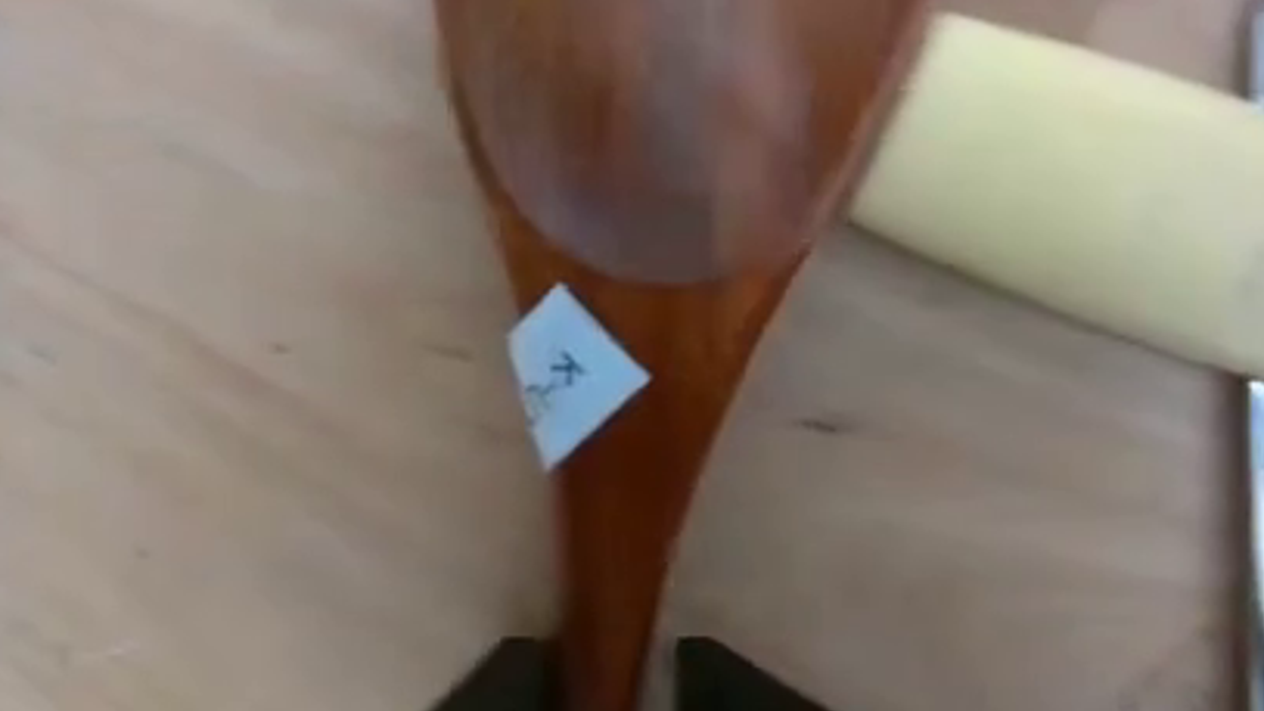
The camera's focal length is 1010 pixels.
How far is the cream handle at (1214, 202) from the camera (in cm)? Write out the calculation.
Physical span: about 1.7 cm
Edges: (1163, 350), (1248, 107)
Span in pixels = sqrt((1248 - 1163)^2 + (350 - 107)^2) = 257 px
Depth = focal length * physical span / span in pixels = 1010 * 1.7 / 257 = 6.7 cm
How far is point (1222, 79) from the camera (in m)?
0.074
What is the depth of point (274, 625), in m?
0.087
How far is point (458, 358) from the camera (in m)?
0.080
